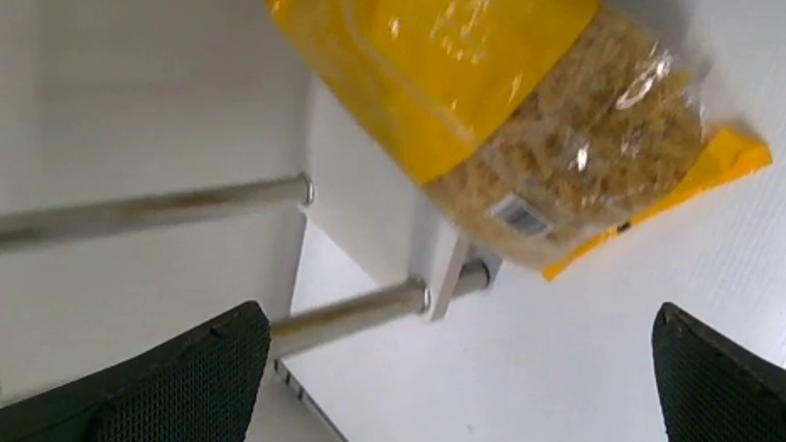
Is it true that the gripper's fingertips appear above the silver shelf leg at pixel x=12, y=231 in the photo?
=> No.
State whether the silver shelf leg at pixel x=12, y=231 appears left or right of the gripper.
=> For the silver shelf leg at pixel x=12, y=231, it's left.
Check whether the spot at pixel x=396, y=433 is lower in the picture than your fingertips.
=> Yes.
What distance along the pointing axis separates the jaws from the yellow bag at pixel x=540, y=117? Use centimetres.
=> That'd be 20.4 cm.
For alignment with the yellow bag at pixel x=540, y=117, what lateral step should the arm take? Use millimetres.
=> 37 mm to the right or so.
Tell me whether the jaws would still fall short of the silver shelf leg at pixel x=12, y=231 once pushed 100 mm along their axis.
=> Yes.
